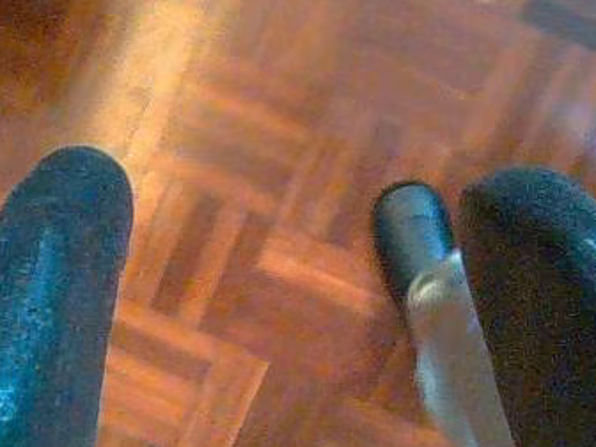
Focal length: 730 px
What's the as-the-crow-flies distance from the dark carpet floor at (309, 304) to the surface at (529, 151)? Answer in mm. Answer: not in the image
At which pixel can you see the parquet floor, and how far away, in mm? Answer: (258, 50), 660mm
